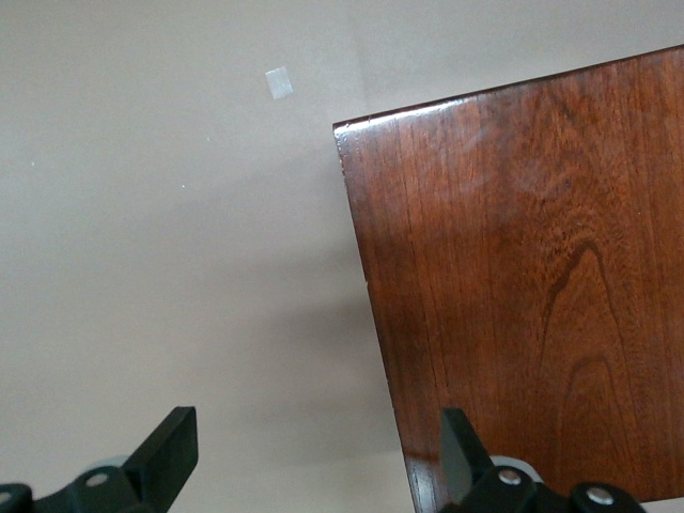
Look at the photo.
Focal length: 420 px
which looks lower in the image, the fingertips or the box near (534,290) In the image, the fingertips appear lower than the box near (534,290).
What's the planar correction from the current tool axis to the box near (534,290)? It's 5.7 in to the right and 1.2 in up in the gripper's frame.
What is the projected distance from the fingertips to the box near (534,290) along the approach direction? Around 5.3 in to go.
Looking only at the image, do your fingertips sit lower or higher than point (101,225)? In the image, the fingertips appear lower than point (101,225).
